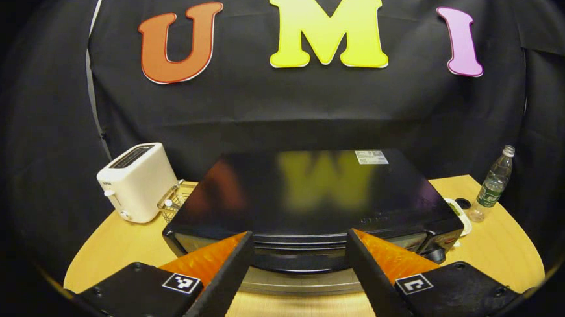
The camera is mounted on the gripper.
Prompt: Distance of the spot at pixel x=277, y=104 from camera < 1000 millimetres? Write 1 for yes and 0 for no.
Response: 1

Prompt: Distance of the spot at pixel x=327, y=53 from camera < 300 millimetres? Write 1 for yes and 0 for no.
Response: 0

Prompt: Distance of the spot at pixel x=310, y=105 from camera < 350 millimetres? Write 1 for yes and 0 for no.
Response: 0

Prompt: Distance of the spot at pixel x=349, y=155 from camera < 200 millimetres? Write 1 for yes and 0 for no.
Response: 0

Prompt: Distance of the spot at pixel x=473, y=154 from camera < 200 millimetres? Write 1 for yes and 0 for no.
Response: 0

